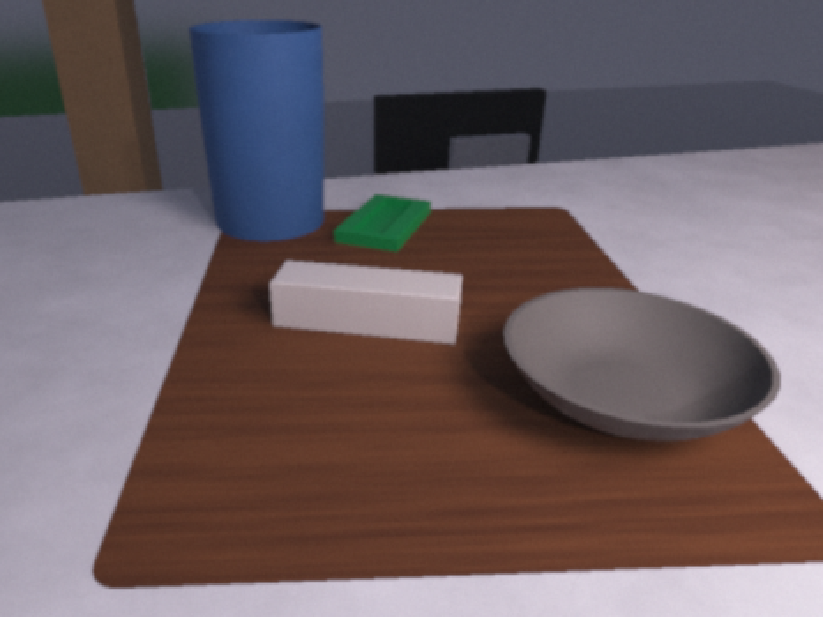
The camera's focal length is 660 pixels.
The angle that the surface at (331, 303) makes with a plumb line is 0°.
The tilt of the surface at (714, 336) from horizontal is 57°.
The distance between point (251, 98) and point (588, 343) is 27.0 centimeters.
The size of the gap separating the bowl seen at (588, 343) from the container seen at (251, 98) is 21.0 centimeters.
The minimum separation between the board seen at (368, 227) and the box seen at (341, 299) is 9.1 centimeters.
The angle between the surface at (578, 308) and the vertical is 34°.
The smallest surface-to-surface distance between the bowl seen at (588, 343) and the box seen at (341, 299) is 3.1 centimeters.
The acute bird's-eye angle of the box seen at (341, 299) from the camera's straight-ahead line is 84°.
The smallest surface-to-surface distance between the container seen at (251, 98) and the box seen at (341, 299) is 10.1 centimeters.
